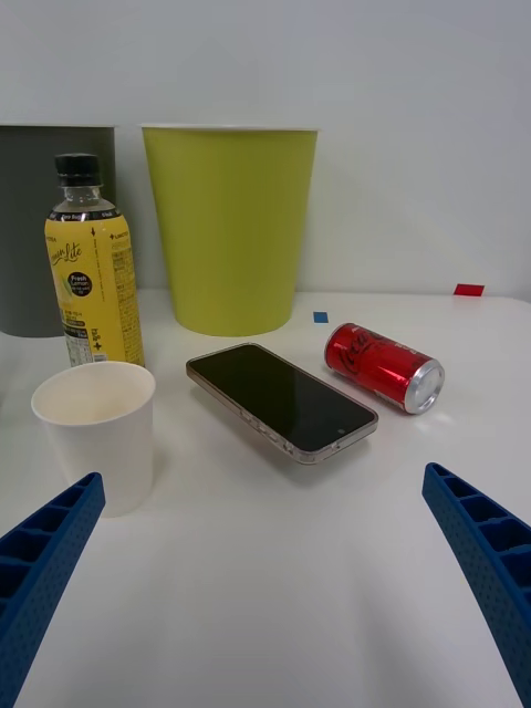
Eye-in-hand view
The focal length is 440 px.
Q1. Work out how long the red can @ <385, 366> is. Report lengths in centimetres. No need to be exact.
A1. about 11 centimeters

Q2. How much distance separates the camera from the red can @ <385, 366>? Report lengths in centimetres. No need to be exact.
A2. about 39 centimeters

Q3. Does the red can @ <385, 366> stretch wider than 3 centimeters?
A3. yes

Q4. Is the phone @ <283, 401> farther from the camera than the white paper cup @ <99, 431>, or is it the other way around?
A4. the phone

